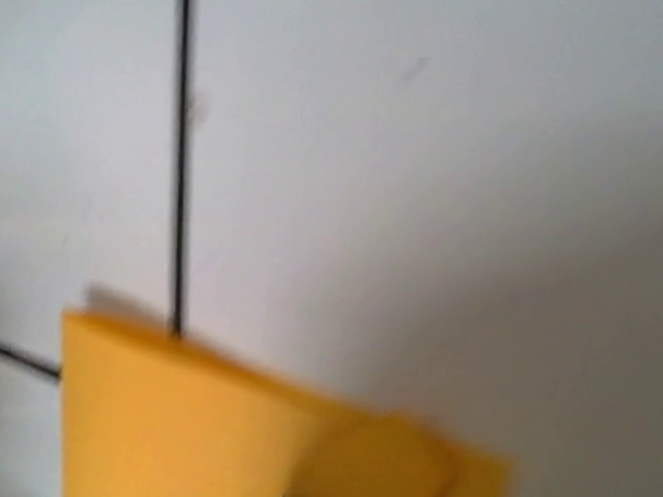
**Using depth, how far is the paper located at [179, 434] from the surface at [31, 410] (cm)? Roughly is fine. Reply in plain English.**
Straight line: 6 cm.

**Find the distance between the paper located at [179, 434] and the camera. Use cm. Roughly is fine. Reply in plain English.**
10 cm, roughly.

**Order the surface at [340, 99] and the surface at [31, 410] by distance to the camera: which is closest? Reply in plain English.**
The nearer one is the surface at [340, 99].

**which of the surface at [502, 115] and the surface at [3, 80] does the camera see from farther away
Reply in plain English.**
The surface at [3, 80] lies farther out.

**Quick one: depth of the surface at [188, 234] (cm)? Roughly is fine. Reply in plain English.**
It's about 11 cm away.

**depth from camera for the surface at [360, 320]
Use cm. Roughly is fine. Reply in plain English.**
Looks like 9 cm.

